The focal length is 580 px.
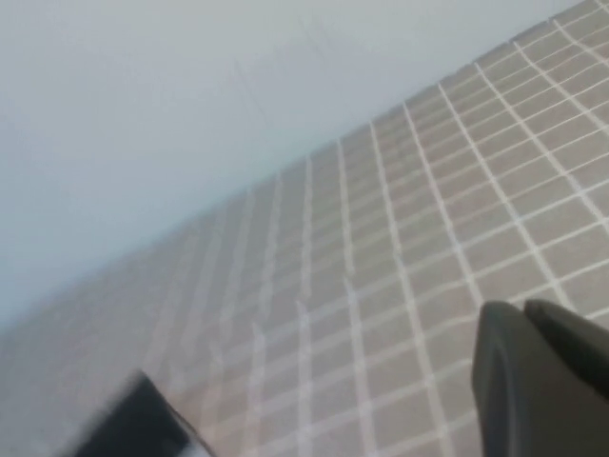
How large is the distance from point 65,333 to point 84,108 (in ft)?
0.984

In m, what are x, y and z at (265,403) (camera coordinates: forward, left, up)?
(0.450, 0.029, -0.126)

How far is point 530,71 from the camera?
2.269 ft

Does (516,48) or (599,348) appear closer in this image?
(599,348)

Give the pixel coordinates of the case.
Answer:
(143, 424)

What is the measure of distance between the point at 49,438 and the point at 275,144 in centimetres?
45.1

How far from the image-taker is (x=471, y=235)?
488mm

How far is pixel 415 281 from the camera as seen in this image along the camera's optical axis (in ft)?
1.564

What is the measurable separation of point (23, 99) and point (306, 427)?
0.579 metres

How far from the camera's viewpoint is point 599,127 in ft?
1.728

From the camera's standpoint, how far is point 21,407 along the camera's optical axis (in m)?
0.684

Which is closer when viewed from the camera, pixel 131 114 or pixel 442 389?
pixel 442 389

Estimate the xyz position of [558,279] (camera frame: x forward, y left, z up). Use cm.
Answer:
(40.0, -17.6, -2.6)

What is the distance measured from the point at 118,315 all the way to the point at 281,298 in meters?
0.277

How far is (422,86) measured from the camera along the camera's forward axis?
2.567ft

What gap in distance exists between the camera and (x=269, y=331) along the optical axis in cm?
52.6

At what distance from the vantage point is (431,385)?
380 mm

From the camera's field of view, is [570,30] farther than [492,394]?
Yes
